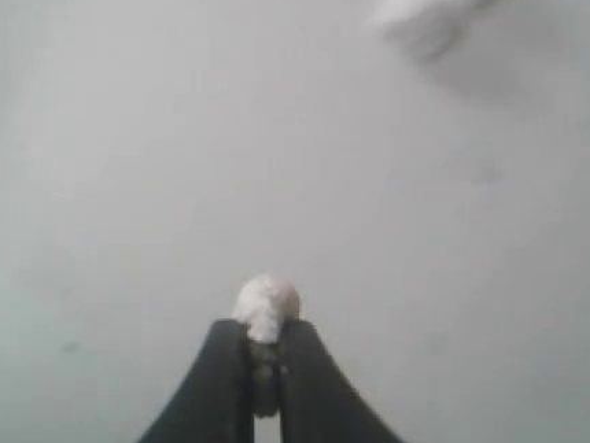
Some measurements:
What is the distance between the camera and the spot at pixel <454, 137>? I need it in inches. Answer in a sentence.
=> The distance between the lens and the spot at pixel <454, 137> is 7.9 inches.
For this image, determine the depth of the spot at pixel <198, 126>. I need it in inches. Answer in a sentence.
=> The spot at pixel <198, 126> has a depth from the camera of 8.5 inches.
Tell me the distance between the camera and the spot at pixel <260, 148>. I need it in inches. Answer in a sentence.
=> The depth at the spot at pixel <260, 148> is 8.4 inches.
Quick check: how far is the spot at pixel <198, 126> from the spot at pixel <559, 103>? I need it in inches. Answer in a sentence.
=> The distance separating the spot at pixel <198, 126> and the spot at pixel <559, 103> is roughly 4.2 inches.
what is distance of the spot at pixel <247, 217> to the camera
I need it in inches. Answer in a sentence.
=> The range from the camera to the spot at pixel <247, 217> is 8.6 inches.
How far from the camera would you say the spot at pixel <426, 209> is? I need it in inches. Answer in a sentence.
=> Seen from the camera, the spot at pixel <426, 209> lies at a depth of 8.2 inches.
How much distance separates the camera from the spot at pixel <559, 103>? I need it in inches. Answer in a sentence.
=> Relative to the camera, the spot at pixel <559, 103> sits at a depth of 7.6 inches.
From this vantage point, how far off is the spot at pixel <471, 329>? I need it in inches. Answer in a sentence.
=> From the viewpoint of this photo, the spot at pixel <471, 329> is 8.4 inches away.
